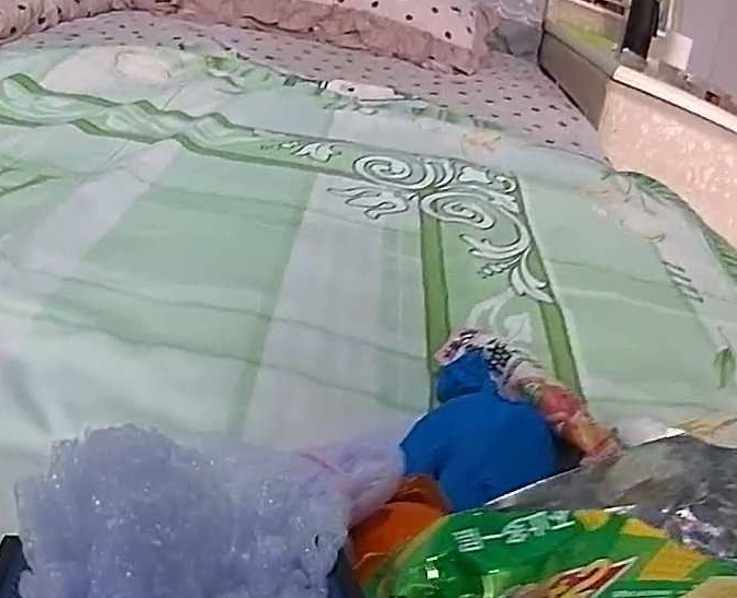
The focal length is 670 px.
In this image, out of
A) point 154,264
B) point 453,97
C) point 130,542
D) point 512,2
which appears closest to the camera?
point 130,542

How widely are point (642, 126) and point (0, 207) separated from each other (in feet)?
3.872

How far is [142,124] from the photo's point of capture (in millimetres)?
606

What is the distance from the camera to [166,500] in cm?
8.8

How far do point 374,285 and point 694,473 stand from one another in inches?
10.66

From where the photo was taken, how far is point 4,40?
3.591 ft

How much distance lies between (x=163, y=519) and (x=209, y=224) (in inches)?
15.31

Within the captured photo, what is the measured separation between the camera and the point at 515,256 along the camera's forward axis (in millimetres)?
521

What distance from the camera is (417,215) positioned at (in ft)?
1.816

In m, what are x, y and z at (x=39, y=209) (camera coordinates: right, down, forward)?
(-0.224, -0.067, 0.426)

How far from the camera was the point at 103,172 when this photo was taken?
498 millimetres

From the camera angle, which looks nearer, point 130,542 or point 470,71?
point 130,542

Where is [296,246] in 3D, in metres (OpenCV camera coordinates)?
(-0.048, -0.036, 0.456)

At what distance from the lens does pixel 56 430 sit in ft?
0.872

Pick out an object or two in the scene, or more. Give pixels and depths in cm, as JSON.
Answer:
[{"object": "bed", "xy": [170, 238], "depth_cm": 42.8}]

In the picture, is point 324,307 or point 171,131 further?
point 171,131

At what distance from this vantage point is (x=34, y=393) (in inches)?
11.06

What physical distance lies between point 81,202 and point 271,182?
163 mm
